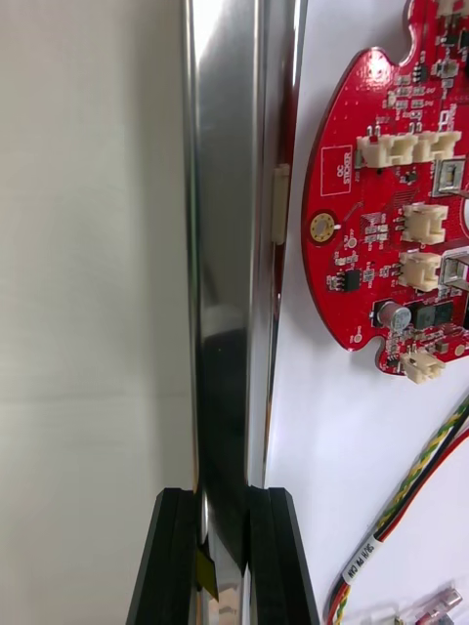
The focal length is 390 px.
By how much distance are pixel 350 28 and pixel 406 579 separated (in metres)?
0.272

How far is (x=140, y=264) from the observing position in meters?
0.128

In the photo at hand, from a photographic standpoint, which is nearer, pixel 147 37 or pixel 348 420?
pixel 147 37

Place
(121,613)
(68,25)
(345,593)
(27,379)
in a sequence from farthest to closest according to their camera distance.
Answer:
1. (345,593)
2. (121,613)
3. (27,379)
4. (68,25)

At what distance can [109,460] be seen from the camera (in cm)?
15.5

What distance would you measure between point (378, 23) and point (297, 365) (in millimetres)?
117

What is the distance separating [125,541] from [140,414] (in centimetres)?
7.0

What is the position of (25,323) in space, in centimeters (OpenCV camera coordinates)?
(-6.8, 0.4, 12.9)

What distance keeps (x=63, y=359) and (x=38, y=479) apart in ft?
0.184

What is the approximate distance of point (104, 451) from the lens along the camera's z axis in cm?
15.3

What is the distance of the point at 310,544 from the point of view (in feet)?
0.645

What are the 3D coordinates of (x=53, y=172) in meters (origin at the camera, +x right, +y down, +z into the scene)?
(-0.051, -0.041, 0.113)

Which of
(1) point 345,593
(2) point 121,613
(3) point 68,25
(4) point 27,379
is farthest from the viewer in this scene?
(1) point 345,593

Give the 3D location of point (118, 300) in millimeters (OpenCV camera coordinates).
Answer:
(-36, -4, 131)

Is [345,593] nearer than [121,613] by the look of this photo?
No

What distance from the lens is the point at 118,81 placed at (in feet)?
0.351

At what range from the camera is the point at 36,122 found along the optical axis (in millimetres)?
108

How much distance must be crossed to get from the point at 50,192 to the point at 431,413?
178mm

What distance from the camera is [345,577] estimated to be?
0.685 feet

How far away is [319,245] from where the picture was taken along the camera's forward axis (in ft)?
0.397

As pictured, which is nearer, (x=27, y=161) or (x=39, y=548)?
(x=27, y=161)

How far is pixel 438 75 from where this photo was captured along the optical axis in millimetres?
110
